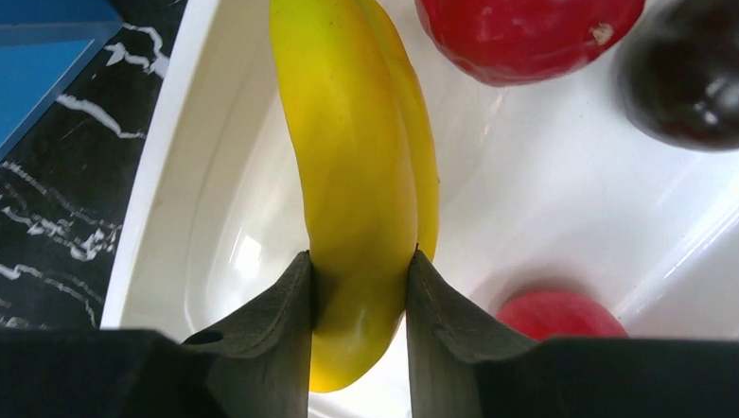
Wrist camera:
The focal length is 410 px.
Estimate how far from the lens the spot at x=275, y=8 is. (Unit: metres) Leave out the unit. 0.107
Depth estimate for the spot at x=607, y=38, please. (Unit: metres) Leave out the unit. 0.121
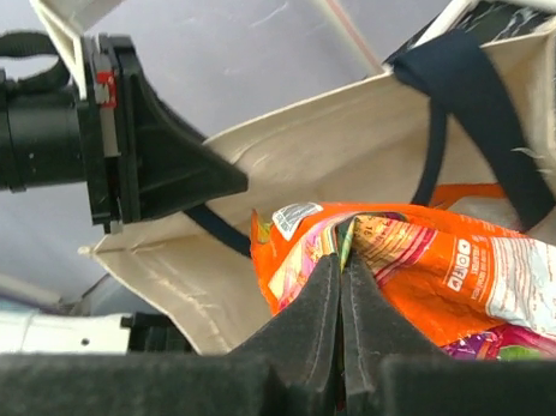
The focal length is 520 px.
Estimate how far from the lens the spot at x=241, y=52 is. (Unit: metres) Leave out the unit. 0.704
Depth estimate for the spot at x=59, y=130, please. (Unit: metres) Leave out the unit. 0.281
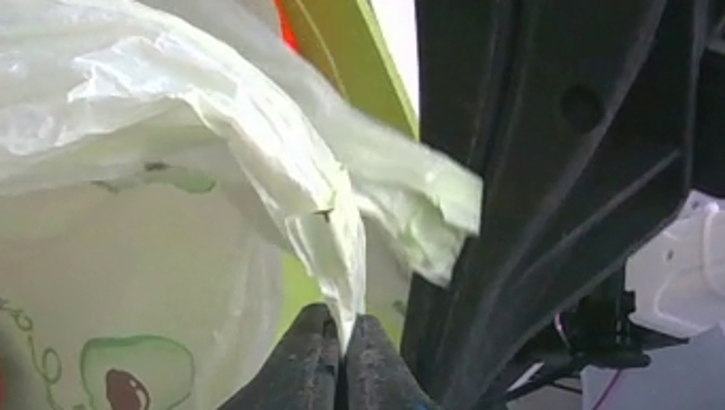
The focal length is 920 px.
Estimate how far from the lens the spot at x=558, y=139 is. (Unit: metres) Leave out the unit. 0.163
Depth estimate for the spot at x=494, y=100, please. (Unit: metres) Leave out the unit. 0.170
